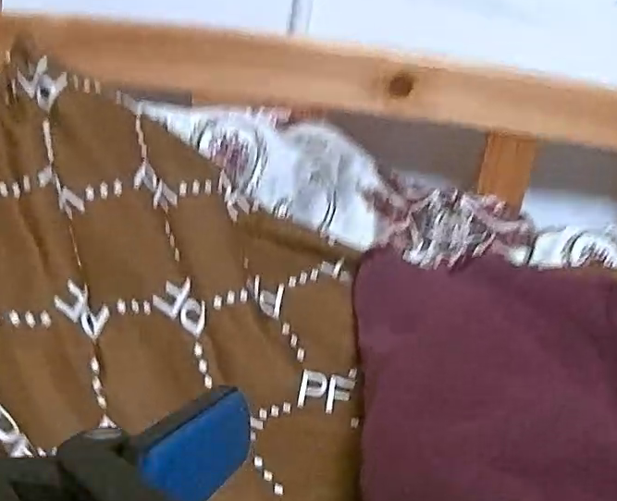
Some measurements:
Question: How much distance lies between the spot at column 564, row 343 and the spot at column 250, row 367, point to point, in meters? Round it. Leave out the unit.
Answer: 0.20

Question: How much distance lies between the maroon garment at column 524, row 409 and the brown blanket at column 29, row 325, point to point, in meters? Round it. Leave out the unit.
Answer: 0.27

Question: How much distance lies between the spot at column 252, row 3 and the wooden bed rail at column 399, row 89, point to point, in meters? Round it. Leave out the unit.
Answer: 0.16

